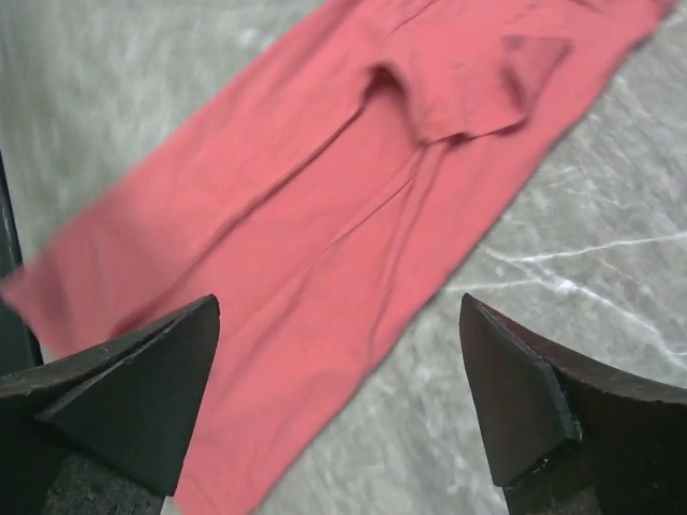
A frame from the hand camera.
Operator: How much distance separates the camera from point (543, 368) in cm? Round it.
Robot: Roughly 8 cm
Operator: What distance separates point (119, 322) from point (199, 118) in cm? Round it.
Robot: Roughly 20 cm
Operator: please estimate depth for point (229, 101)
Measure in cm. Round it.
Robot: Roughly 41 cm
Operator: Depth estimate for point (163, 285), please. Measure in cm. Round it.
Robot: Roughly 36 cm
